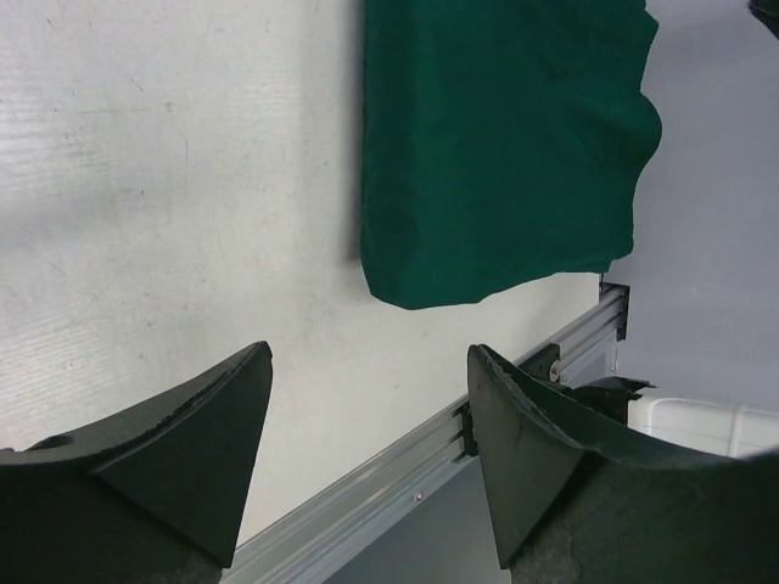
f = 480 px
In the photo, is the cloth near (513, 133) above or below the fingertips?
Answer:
above
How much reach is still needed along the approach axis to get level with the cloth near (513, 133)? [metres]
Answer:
~0.277 m
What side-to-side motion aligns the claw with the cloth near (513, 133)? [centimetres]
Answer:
right: 10.5 cm
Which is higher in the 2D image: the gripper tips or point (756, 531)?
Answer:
the gripper tips
